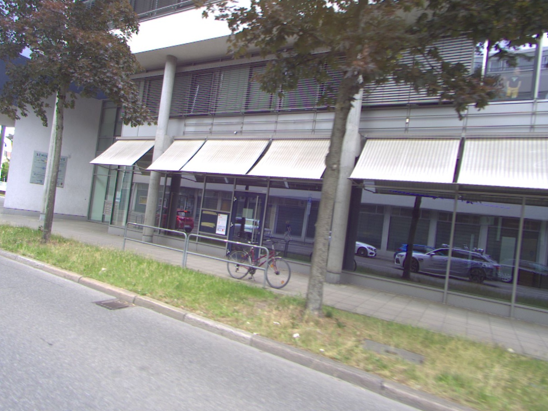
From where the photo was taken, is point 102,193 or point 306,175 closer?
point 306,175

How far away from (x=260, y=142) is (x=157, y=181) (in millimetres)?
4497

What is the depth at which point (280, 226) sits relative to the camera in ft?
62.1

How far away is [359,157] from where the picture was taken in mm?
10491

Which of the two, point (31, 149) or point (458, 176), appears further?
point (31, 149)

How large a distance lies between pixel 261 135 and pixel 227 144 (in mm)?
1296

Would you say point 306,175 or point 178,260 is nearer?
point 306,175

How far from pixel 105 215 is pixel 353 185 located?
58.6ft

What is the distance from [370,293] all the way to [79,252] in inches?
282

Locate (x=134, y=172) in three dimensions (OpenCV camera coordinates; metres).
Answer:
(-6.03, -1.38, 15.08)

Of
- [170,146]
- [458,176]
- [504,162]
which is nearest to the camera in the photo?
[504,162]

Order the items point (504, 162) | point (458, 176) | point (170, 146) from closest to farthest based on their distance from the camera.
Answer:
point (504, 162)
point (458, 176)
point (170, 146)

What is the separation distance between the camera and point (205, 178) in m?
13.1

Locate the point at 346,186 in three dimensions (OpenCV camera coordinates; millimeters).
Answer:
(1947, -505, 9782)

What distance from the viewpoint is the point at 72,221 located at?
1906cm

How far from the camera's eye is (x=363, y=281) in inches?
394

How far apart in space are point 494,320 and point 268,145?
7672mm

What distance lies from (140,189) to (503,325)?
47.6ft

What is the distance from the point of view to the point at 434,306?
8.42m

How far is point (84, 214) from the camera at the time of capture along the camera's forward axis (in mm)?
20525

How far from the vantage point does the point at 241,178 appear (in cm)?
1232

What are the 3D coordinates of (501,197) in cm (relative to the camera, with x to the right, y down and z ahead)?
(558, -20, 904)

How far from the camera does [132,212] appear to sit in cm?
1611
